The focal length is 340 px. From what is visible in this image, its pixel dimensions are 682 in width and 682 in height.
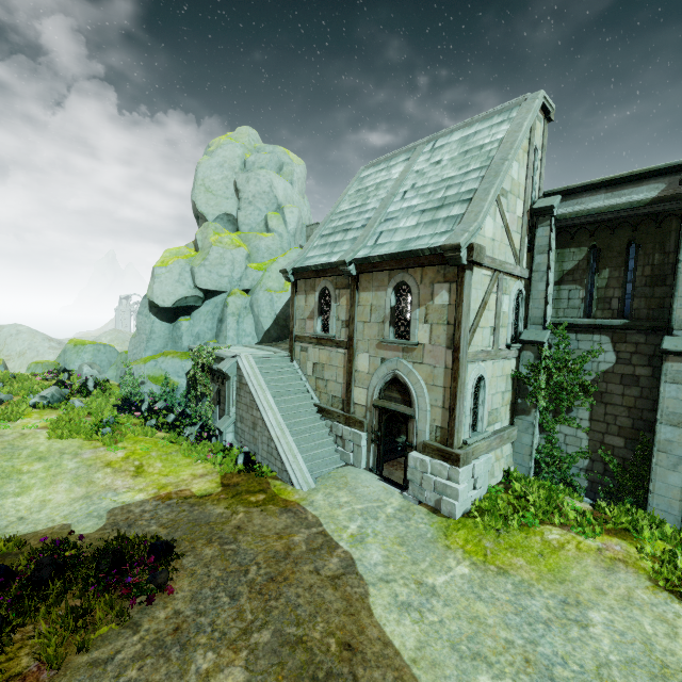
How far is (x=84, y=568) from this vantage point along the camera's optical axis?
23.2ft

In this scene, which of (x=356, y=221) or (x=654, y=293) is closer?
(x=654, y=293)

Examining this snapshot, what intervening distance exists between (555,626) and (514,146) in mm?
12085

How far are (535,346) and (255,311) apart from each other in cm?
1456

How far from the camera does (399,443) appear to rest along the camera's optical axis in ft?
44.8

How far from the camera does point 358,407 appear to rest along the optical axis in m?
12.6

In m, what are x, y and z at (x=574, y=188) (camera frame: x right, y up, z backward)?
(7.75, 5.07, -11.30)

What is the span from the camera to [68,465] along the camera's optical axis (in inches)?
436

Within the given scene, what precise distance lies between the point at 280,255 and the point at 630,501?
20.3 meters

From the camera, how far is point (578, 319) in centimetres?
1133

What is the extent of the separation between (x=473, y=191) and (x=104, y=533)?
13.8 meters

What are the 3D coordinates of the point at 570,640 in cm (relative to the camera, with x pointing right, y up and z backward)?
(405, -529, -602)

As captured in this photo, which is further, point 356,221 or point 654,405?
point 356,221

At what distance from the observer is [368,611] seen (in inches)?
255

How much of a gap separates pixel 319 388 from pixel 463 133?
11555 mm

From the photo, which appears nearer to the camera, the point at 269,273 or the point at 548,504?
the point at 548,504

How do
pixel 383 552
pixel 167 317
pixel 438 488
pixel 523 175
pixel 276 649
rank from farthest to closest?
pixel 167 317, pixel 523 175, pixel 438 488, pixel 383 552, pixel 276 649

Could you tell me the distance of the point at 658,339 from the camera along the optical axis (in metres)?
9.94

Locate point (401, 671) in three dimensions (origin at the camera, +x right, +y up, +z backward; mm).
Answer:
(948, -5208, -5367)

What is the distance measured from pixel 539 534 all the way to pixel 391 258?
8.62 m

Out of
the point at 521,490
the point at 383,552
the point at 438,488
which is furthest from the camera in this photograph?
the point at 521,490

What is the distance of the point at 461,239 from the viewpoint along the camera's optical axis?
8.84 metres

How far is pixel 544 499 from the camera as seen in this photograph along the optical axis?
942 cm
